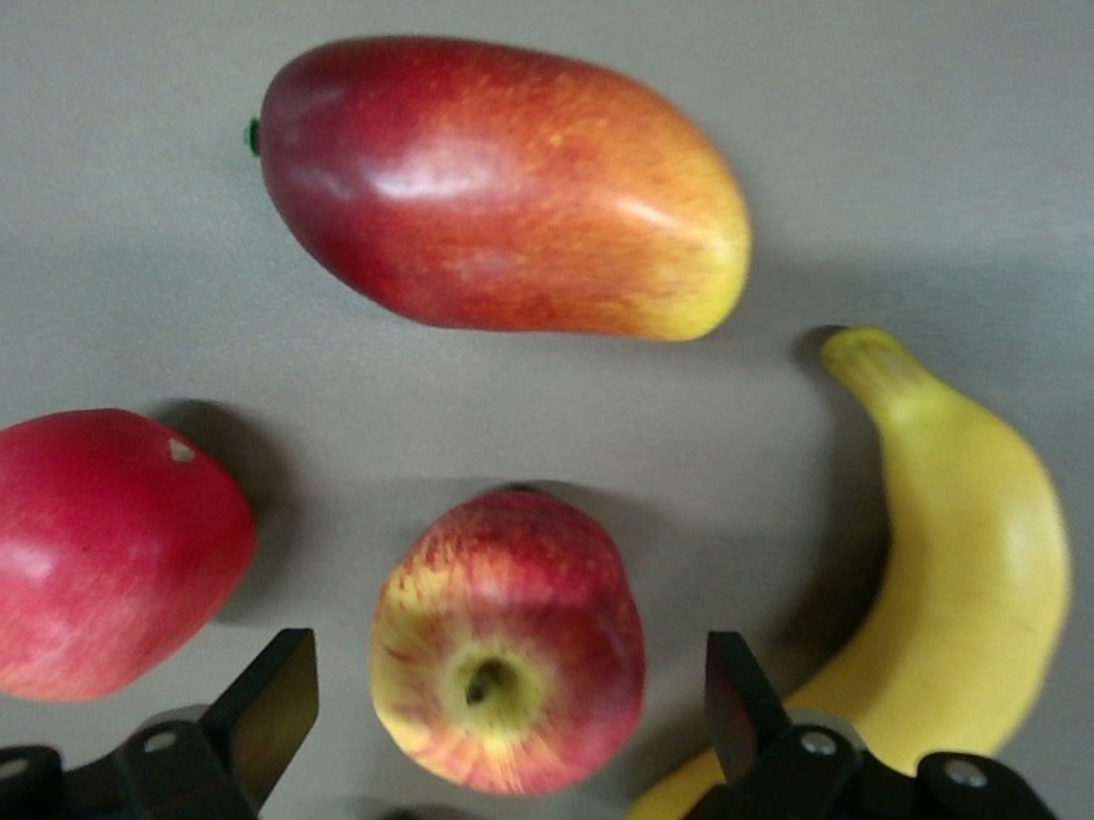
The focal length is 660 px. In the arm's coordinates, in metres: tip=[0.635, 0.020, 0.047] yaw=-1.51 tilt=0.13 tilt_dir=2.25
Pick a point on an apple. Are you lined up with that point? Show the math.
Apple: at (506, 661)
Where the gripper would land: (510, 667)
Gap right in the picture ≈ 0.000 m
Gap up in the picture ≈ 0.007 m
Picture right, in the arm's axes = (cos(yaw), sin(yaw)) = (cos(-1.51), sin(-1.51)) = (0.061, -0.998)
Picture up, in the arm's axes = (-sin(yaw), cos(yaw)) = (0.998, 0.061)
Move = gap right * picture right + gap up * picture up = 0.000 * (0.061, -0.998) + 0.007 * (0.998, 0.061) = (0.007, 0.000) m
Target = tip + move = (0.635, 0.020) + (0.007, 0.000) = (0.642, 0.020) m
Distance to move = sqrt(0.007^2 + 0.000^2) = 0.007 m
Lined up (within 0.02 m)? 0.007 < 0.02, so yes
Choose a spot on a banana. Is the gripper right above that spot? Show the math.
Banana: at (944, 665)
Where the gripper would land: (510, 667)
Gap right in the picture ≈ 0.110 m
Gap up in the picture ≈ -0.006 m
Picture right, in the arm's axes = (cos(yaw), sin(yaw)) = (cos(-1.51), sin(-1.51)) = (0.061, -0.998)
Picture up, in the arm's axes = (-sin(yaw), cos(yaw)) = (0.998, 0.061)
Move = gap right * picture right + gap up * picture up = 0.110 * (0.061, -0.998) + (-0.006) * (0.998, 0.061) = (0.001, -0.110) m
Target = tip + move = (0.635, 0.020) + (0.001, -0.110) = (0.636, -0.090) m
Distance to move = sqrt(0.001^2 + (-0.110)^2) = 0.110 m
Lined up (within 0.02 m)? 0.110 >= 0.02, so no
